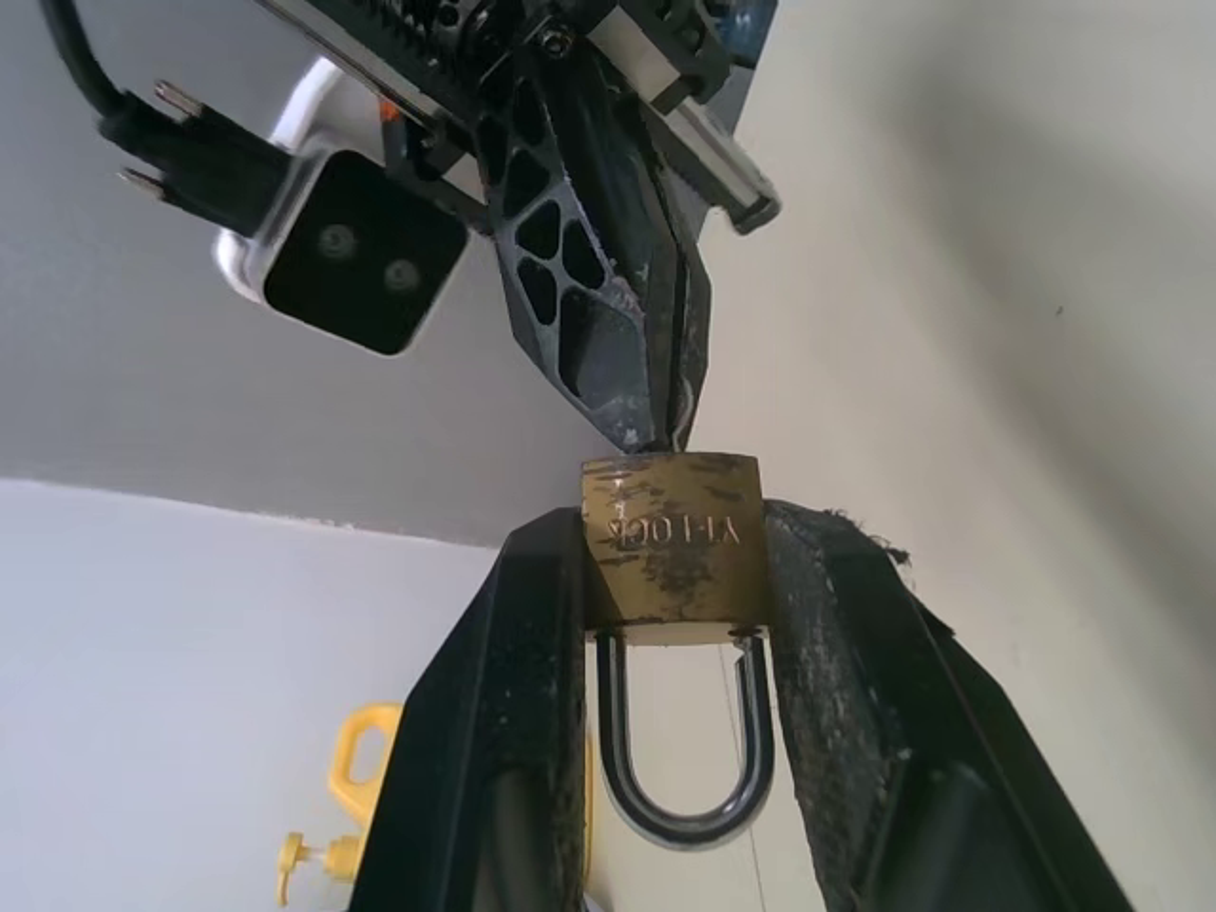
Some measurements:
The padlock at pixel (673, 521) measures 2.1 centimetres across.
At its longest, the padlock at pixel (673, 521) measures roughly 5.0 centimetres.
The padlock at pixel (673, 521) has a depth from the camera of 9.2 centimetres.
